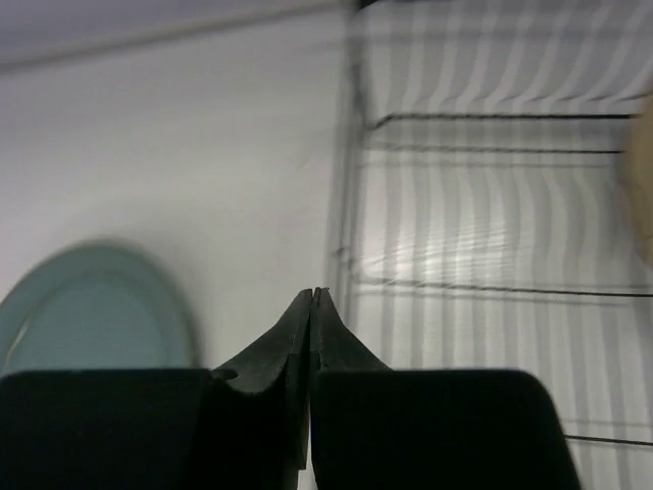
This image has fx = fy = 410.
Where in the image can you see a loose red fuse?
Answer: I can't answer that: there isn't a loose red fuse in the photo.
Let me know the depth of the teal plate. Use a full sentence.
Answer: From the lens, the teal plate is about 37.7 centimeters away.
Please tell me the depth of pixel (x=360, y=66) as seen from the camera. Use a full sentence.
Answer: From the lens, pixel (x=360, y=66) is about 45.0 centimeters away.
